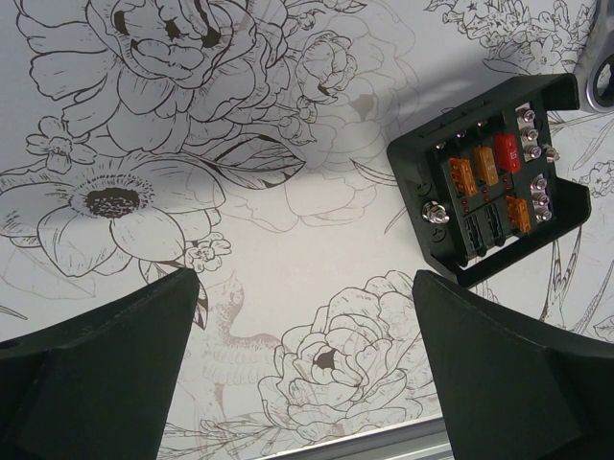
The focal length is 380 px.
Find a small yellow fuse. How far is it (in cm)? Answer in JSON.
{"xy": [483, 153], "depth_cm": 17.6}
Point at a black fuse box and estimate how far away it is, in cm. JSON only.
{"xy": [486, 200], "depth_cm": 19.7}
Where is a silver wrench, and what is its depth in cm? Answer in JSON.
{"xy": [598, 55], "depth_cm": 19.9}
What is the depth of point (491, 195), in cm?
19.7
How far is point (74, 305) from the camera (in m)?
0.19
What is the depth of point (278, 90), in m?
0.18
